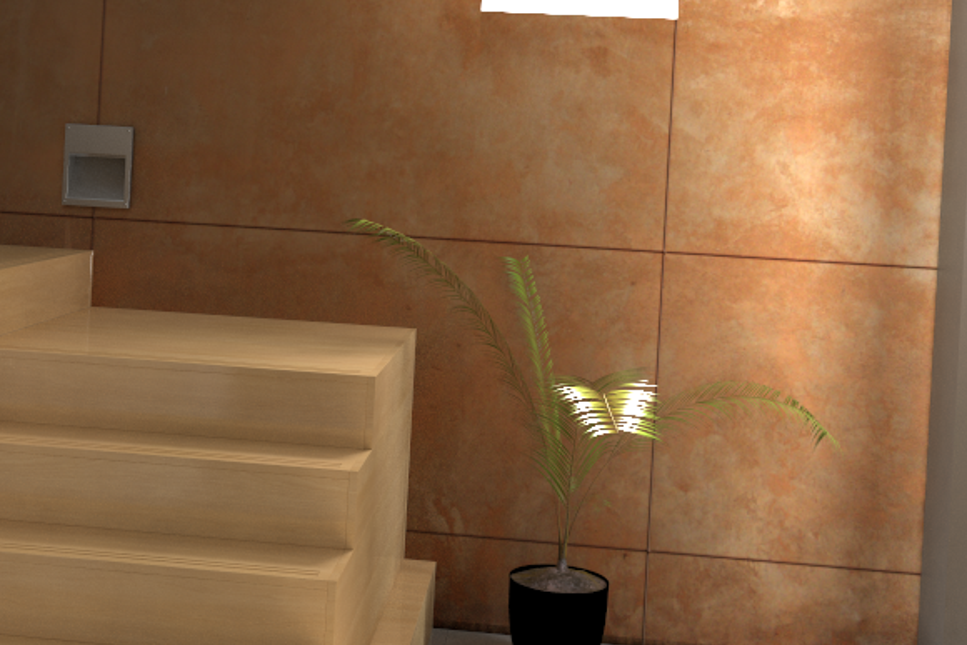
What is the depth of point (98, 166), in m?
4.723
